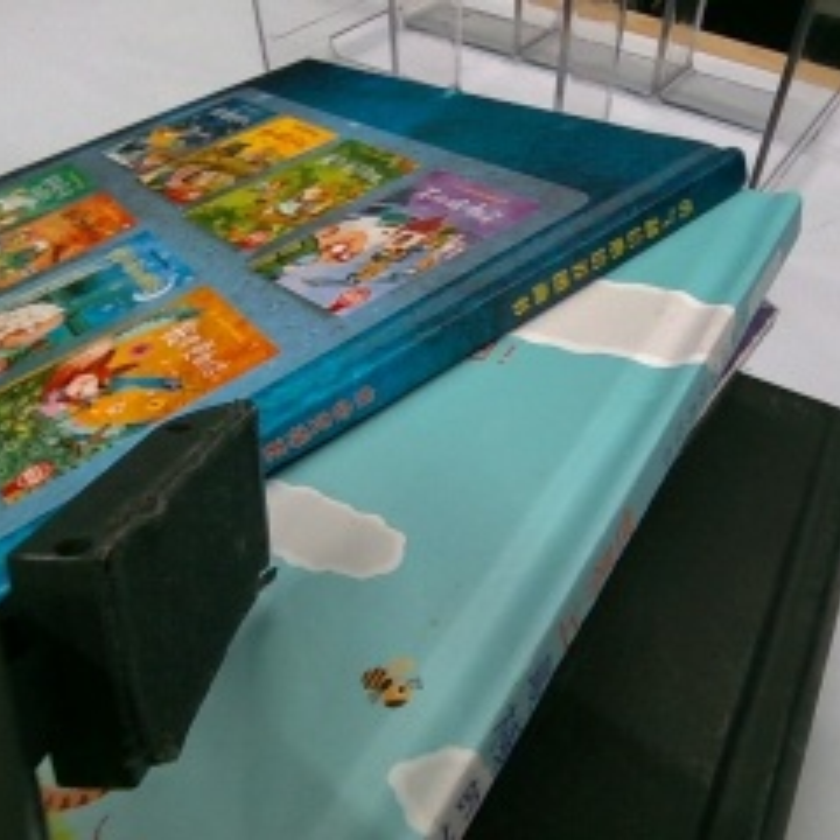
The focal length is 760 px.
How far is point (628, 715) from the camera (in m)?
0.132
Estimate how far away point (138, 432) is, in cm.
11.8
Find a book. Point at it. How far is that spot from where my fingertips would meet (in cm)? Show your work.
Where the fingertips would meet: at (555, 464), depth ≈ 11.2 cm
Book: at (453, 523), depth ≈ 10.9 cm
Ahead = object depth − fingertip depth = 10.9 − 11.2 = -0.3 cm
Right of the fingertips ≈ -1.5 cm
Down from the fingertips ≈ 0.8 cm
Total distance = √(ahead² + right² + down²) = √((-0.3)² + (-1.5)² + 0.8²) = 1.7 cm
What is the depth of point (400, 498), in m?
0.115
